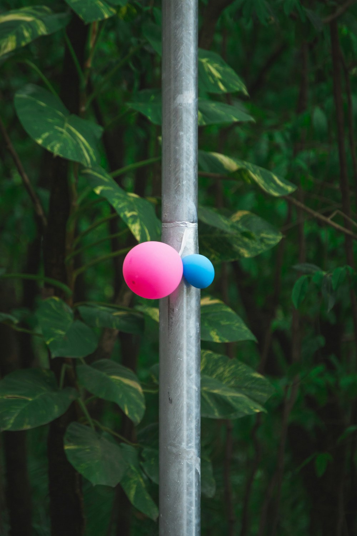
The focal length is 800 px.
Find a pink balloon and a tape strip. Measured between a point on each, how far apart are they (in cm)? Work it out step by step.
Pink balloon: pixel (152, 269), depth ≈ 127.2 cm
Tape strip: pixel (181, 224), depth ≈ 137.7 cm
Offset in the image plane ≈ 8.9 cm
Depth offset = 137.7 - 127.2 = 10.5 cm
Total distance = √(offset in the image plane² + depth offset²) = √(8.9² + 10.5²) = 13.8 cm
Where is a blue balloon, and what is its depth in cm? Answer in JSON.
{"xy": [198, 271], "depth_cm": 132.8}
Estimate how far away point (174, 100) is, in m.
1.377
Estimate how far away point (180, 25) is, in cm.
137.3
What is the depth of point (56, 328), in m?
1.991
